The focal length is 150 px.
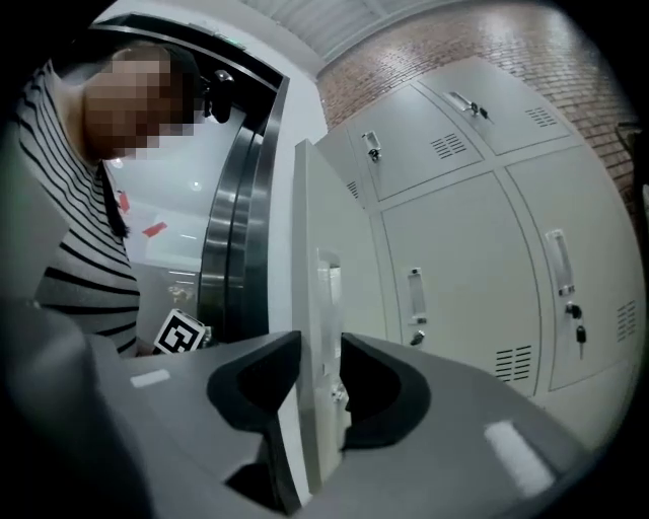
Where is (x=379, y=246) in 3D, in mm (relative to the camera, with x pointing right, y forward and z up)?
(122, 332, 24)

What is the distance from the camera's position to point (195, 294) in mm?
401

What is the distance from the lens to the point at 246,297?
0.388m

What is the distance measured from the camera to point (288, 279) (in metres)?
0.526

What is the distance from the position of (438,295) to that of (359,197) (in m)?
0.301

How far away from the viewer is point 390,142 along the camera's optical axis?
34.4cm

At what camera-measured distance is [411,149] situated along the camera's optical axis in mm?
304

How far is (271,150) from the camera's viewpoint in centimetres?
58.0

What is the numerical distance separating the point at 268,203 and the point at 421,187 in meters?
0.473

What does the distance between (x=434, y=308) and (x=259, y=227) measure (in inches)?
19.99

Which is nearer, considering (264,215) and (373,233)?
(373,233)

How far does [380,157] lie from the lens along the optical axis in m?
0.362

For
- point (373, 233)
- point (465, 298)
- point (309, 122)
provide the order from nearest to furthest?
point (465, 298) < point (373, 233) < point (309, 122)

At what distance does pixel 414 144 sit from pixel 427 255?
0.929ft

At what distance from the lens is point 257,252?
0.442 meters

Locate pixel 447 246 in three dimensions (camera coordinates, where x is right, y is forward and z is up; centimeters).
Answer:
(22.3, 23.6, 2.0)

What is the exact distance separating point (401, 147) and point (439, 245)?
275mm

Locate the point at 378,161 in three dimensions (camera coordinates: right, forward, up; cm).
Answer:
(14.4, 36.4, 26.1)

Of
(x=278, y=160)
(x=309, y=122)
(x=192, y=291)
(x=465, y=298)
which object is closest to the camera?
(x=465, y=298)

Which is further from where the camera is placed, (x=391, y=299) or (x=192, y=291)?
(x=192, y=291)

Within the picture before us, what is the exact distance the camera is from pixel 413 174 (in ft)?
0.972

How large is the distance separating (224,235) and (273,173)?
1.021 feet

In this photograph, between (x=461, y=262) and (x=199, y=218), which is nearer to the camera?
(x=461, y=262)
